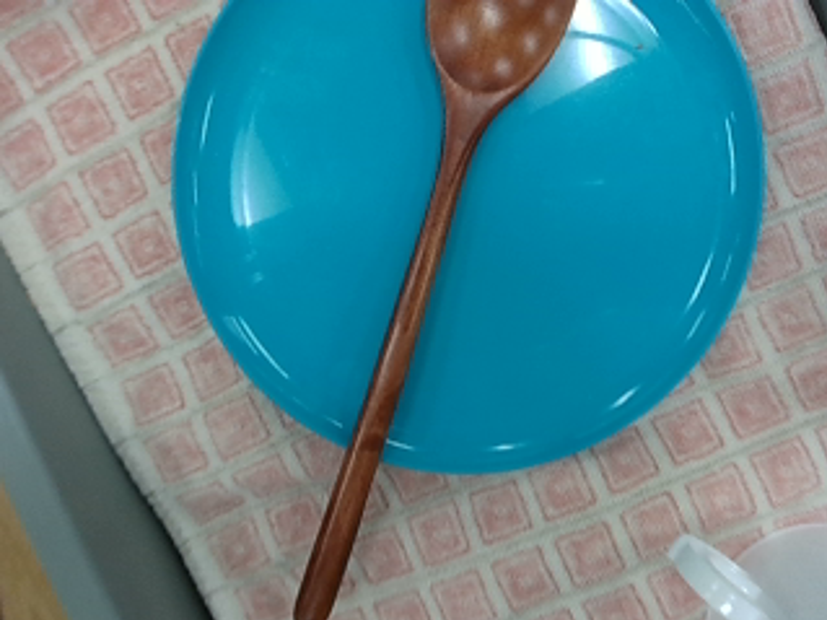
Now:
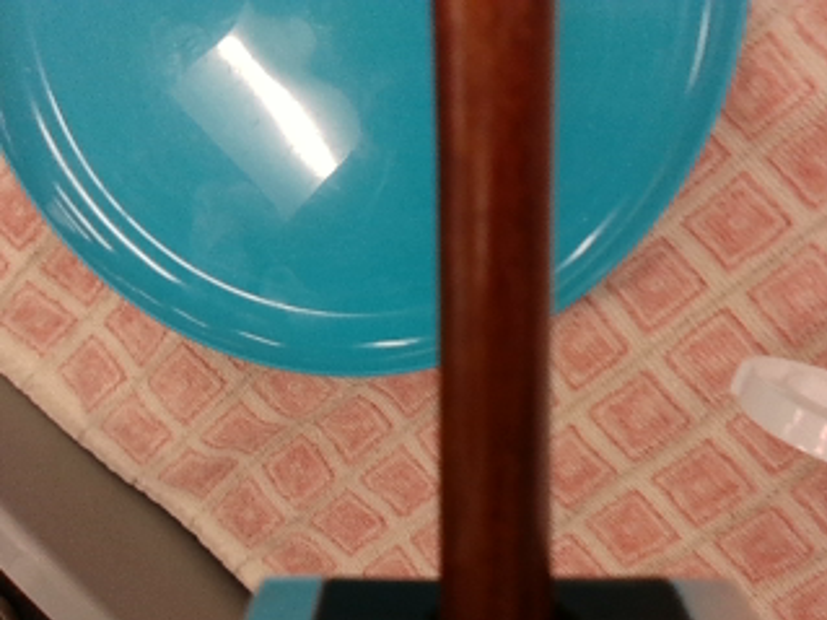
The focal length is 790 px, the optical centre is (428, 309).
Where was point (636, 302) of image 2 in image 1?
[609, 468]
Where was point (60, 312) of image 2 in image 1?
[147, 336]
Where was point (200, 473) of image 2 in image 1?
[213, 503]
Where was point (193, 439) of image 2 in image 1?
[225, 474]
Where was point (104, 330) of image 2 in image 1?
[179, 362]
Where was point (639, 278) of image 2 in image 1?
[613, 451]
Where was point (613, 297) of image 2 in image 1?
[593, 459]
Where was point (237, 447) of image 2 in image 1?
[253, 489]
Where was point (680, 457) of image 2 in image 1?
[607, 591]
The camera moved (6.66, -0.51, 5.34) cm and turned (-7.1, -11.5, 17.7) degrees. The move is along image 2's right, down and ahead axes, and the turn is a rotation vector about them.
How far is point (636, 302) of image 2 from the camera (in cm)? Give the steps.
Same point in image 1: (609, 468)
Lens distortion: small
Corrected for the turn = (609, 468) rotated by (7.1, 11.5, -17.7) degrees = (809, 286)
Disparity in x = 809 - 636 = 173 px
Pixels from centre = 809 - 428 = 381 px
Depth = (focal length * move right - pixels from centre * move ahead) / disparity = (790 * 6.66 - 381 * 5.34) / 173 = (5261.4 - 2034.54) / 173 = 3226.86 / 173 = 18.7 cm
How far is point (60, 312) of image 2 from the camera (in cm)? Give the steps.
Same point in image 1: (147, 336)
Lens distortion: small
Corrected for the turn = (147, 336) rotated by (7.1, 11.5, -17.7) degrees = (320, 297)
Disparity in x = 320 - 60 = 260 px
Pixels from centre = 320 - 428 = -108 px
Depth = (focal length * move right - pixels from centre * move ahead) / disparity = (790 * 6.66 - (-108) * 5.34) / 260 = (5261.4 - (-576.72)) / 260 = 5838.12 / 260 = 22.5 cm
